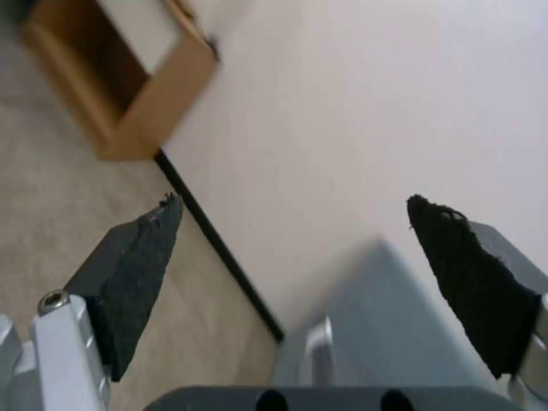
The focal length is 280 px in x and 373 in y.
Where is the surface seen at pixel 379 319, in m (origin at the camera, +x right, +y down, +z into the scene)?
(0.374, 0.307, 0.994)

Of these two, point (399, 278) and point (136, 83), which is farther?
point (136, 83)

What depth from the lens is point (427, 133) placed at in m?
1.06

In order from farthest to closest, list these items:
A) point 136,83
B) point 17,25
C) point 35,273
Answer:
point 136,83, point 17,25, point 35,273

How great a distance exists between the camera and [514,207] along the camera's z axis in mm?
1032

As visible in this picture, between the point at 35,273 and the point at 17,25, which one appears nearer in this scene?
the point at 35,273

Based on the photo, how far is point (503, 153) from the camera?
3.353 ft

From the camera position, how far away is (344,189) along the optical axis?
44.70 inches

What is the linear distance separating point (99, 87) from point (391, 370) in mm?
1313

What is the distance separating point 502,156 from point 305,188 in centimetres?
72.9

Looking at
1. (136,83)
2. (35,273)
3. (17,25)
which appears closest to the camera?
(35,273)

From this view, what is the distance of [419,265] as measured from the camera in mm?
1114

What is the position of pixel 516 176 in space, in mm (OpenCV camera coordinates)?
(892, -80, 1022)

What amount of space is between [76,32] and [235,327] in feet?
3.31

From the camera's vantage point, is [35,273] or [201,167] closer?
[35,273]

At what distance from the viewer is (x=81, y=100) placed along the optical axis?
898 mm

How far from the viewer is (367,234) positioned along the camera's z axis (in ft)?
3.74

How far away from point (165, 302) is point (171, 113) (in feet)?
1.81

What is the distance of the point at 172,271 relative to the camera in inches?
36.13

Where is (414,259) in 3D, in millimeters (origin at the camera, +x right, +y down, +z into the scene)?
(560, 162, 1117)

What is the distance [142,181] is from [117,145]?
0.16 metres

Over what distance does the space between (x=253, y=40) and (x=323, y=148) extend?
43.5 cm

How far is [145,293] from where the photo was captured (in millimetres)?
93
